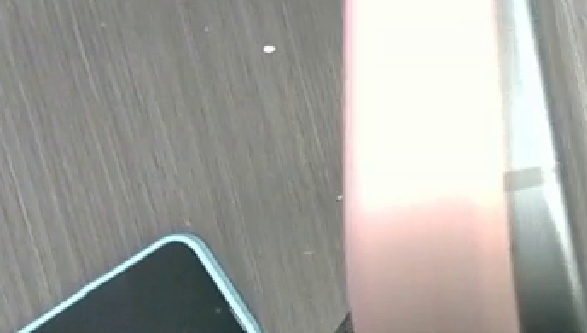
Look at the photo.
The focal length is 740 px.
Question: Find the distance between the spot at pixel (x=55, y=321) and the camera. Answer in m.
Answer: Estimated at 0.394 m.

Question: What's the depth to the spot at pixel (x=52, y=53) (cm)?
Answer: Around 40.3 cm.

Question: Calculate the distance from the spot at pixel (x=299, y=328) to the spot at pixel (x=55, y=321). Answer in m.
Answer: 0.121 m

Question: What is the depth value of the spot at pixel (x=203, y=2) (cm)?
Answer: It's 38.6 cm away.

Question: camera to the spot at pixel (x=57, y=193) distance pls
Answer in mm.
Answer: The camera is 404 mm from the spot at pixel (x=57, y=193).

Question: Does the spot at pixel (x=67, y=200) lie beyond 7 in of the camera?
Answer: Yes

